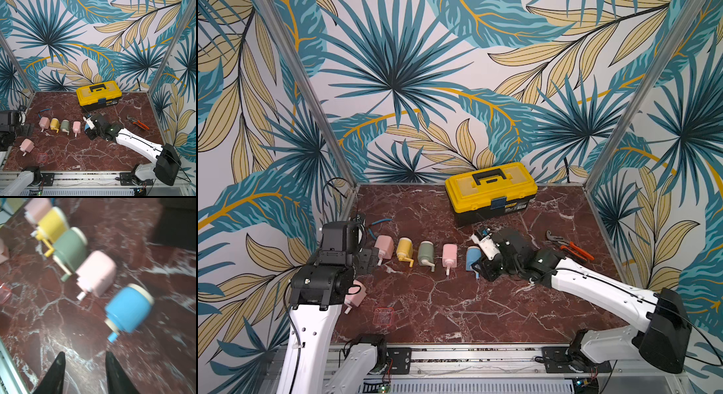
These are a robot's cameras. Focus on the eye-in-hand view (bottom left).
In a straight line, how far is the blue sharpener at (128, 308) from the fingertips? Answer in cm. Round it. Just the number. 11
